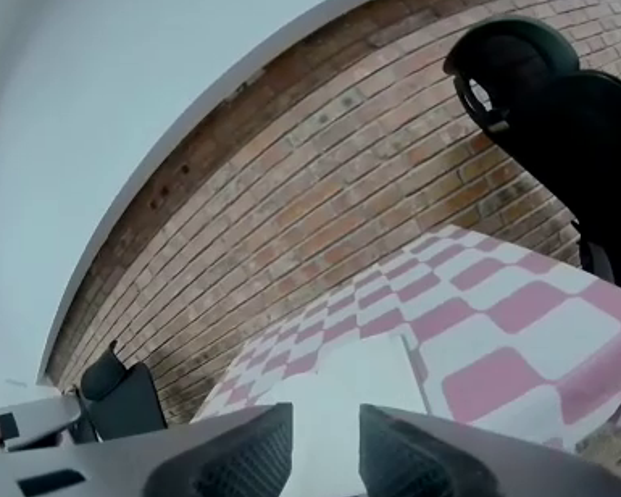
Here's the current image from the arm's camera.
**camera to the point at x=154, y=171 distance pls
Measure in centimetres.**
74.9 centimetres

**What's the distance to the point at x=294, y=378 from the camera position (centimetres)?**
37.7 centimetres

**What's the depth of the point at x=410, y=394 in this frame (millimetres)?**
207 millimetres

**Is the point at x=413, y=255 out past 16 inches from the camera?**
Yes

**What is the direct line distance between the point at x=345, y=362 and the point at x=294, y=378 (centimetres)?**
10.9 centimetres

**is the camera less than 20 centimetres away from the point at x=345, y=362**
No

